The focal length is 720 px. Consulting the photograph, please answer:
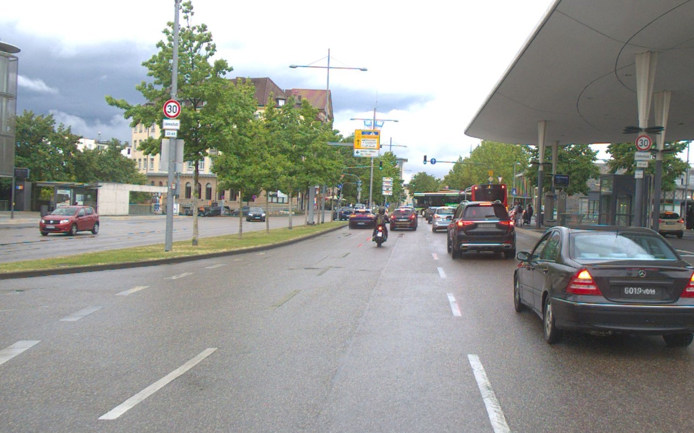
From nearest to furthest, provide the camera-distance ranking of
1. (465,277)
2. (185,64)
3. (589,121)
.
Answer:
(465,277) → (185,64) → (589,121)

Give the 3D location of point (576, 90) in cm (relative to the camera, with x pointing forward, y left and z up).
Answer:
(3564, -1159, 606)

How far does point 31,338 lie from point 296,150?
3584 cm

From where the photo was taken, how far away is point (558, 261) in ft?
27.6

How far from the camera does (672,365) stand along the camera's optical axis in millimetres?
7484

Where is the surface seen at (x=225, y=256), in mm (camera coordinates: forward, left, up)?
(24053, 4038, -1269)

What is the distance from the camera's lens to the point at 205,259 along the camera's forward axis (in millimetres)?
22664

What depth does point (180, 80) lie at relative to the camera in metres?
25.4

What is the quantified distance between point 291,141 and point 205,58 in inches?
709

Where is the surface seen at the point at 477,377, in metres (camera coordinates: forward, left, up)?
(6.94, -1.28, -1.50)

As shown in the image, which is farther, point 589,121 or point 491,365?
point 589,121

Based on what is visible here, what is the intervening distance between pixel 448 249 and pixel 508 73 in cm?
1150

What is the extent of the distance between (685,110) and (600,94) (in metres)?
7.06

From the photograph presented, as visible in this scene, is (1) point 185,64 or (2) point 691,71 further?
(2) point 691,71

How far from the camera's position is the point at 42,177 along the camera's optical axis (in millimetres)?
76792

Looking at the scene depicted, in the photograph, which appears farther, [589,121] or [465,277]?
[589,121]

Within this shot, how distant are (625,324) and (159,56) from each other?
70.8ft

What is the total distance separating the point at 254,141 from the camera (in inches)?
1269

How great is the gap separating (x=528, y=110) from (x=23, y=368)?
133 ft

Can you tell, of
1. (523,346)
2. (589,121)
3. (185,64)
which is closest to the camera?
(523,346)

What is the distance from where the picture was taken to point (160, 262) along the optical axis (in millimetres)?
20534

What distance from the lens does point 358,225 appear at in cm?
5067

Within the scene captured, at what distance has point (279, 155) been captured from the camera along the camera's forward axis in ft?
128
